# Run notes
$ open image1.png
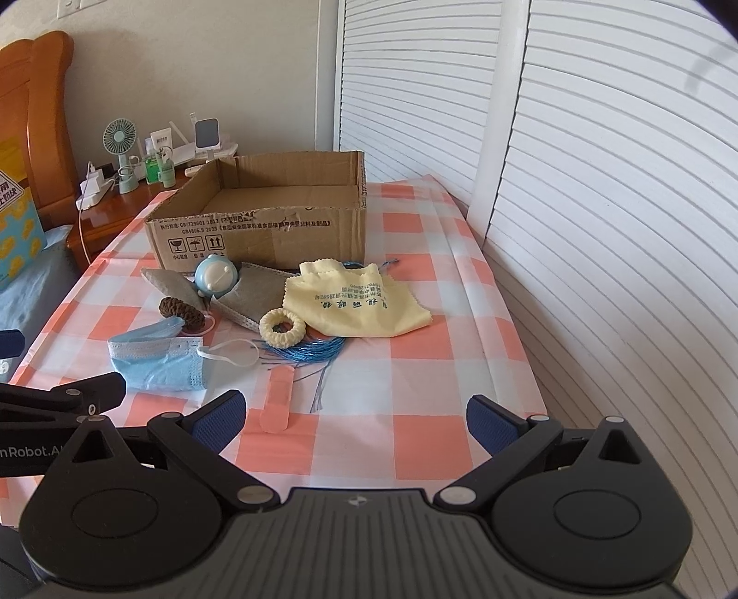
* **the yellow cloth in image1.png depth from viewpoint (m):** 0.32
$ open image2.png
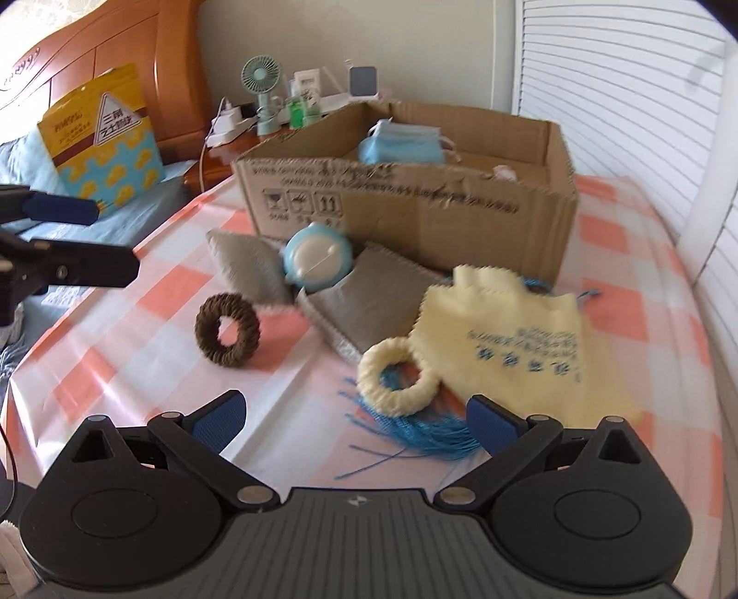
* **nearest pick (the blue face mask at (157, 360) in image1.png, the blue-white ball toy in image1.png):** blue face mask
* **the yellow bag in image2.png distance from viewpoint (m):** 0.50
